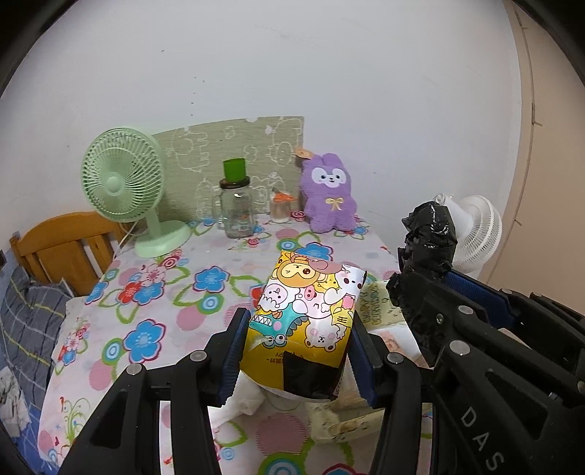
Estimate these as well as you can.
Question: Does a push to the left in the image carry the green lid at [234, 168] toward or away from the green desk fan at [123, 168]?
Answer: Toward.

Question: To push the green desk fan at [123, 168] away from the green lid at [234, 168], should I put my hand on the right or left side of the green desk fan at [123, 168], as seen from the camera?
Answer: Right.

Question: Suppose the green desk fan at [123, 168] and the green lid at [234, 168] were aligned directly in front of the lens, one behind the other. Which would be hidden, the green lid at [234, 168] or the green desk fan at [123, 168]?
Answer: The green lid.

Question: Which wording, farther from or closer to, turns 'the green desk fan at [123, 168] is ___ the lens than the green lid at [234, 168]' into a correct statement?
Answer: Closer to.

